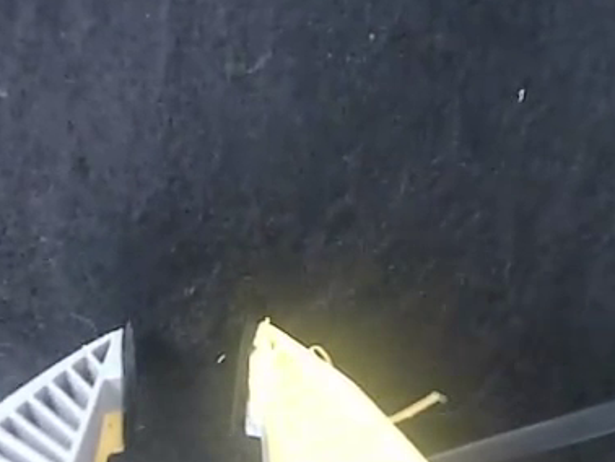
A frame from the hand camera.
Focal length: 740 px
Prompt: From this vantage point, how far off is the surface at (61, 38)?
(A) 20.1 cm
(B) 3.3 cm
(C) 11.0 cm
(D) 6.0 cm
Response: C

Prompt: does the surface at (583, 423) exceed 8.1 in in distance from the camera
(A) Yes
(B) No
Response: B

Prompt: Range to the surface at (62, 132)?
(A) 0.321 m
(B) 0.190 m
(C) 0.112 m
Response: C

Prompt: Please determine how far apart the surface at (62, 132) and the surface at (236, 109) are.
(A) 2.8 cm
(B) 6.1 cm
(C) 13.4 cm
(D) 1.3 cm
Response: A

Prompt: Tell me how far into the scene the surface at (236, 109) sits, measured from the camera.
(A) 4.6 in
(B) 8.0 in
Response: A

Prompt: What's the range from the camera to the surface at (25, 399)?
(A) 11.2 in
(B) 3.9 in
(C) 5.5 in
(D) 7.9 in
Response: B

